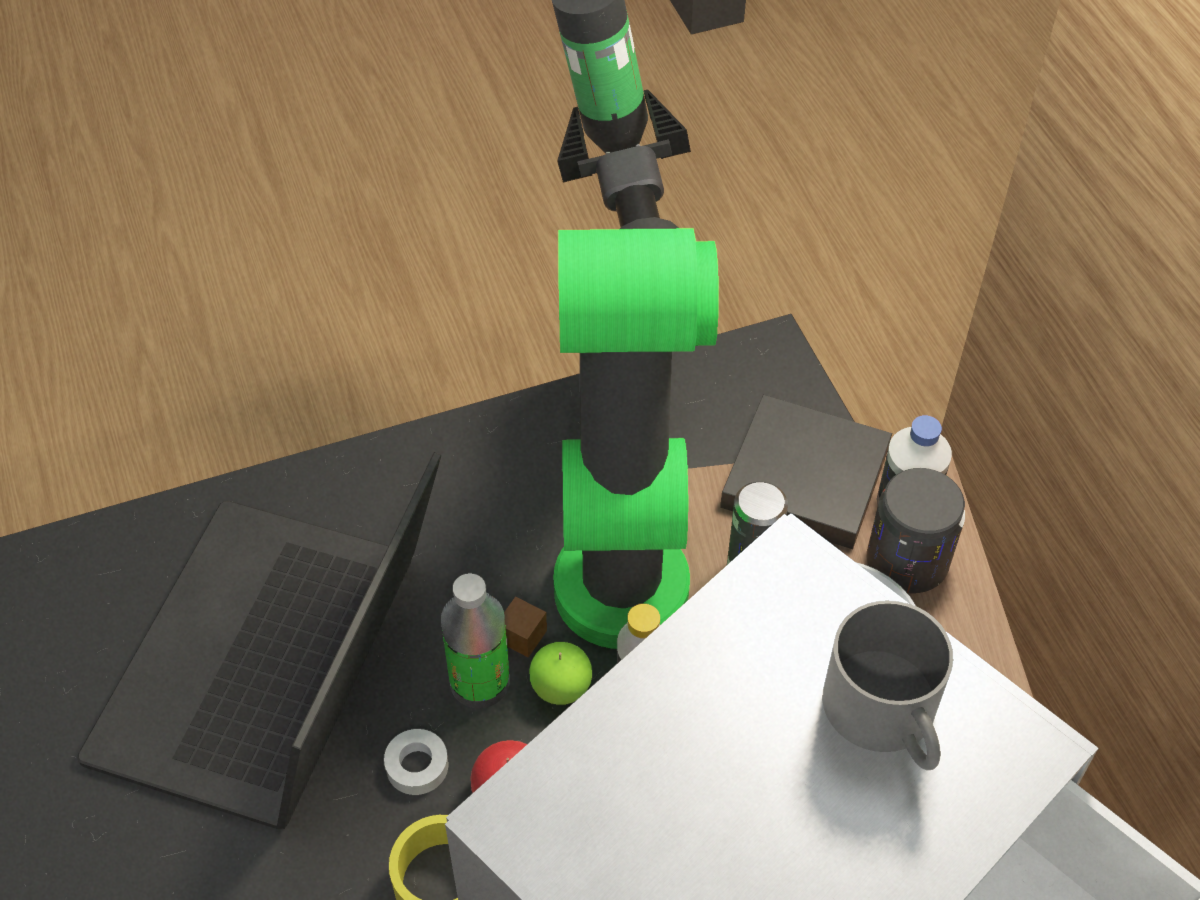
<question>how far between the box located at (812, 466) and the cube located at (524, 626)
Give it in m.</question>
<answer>0.37 meters</answer>
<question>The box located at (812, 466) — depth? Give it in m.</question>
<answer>1.77 meters</answer>
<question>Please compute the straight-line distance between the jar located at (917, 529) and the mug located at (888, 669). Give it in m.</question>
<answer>0.36 meters</answer>
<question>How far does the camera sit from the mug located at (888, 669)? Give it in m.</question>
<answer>1.28 meters</answer>
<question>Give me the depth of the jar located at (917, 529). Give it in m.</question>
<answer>1.62 meters</answer>
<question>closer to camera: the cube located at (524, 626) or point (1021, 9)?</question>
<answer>the cube located at (524, 626)</answer>
